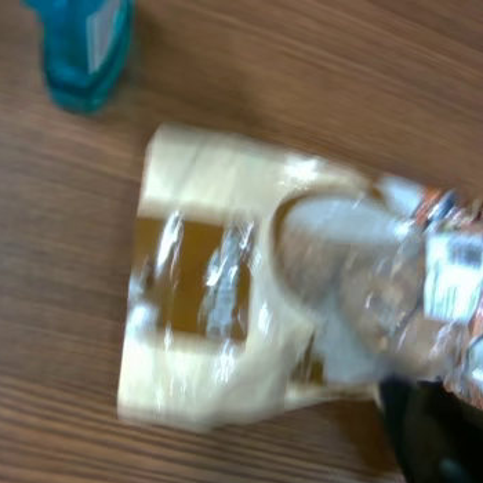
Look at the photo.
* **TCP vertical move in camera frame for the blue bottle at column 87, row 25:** up
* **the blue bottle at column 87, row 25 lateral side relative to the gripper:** left
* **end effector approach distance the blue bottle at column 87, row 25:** 112 millimeters
